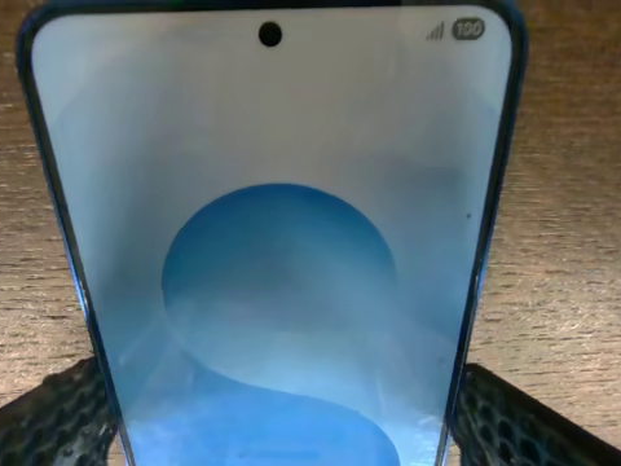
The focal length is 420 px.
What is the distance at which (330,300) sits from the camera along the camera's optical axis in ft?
0.257

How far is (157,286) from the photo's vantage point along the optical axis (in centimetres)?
7.5

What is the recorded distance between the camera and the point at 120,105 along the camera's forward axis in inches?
2.48

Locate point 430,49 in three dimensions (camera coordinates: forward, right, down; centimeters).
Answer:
(6.3, 1.8, -2.7)

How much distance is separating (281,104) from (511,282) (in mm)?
64

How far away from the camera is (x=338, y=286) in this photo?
0.254 ft

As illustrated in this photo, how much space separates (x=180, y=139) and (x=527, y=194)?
67 millimetres

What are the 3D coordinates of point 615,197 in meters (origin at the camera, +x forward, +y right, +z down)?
(0.087, 0.061, -0.007)

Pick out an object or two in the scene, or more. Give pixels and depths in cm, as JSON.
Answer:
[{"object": "phone", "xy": [273, 234], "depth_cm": 7.2}]

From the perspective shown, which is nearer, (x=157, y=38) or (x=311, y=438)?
(x=157, y=38)

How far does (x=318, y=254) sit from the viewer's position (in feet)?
0.244

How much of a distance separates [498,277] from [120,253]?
3.03 inches

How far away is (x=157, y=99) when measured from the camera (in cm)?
6.3

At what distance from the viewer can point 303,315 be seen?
3.12 inches

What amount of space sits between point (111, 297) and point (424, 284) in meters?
0.058

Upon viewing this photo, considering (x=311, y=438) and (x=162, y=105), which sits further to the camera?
(x=311, y=438)

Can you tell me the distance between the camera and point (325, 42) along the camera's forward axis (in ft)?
0.201
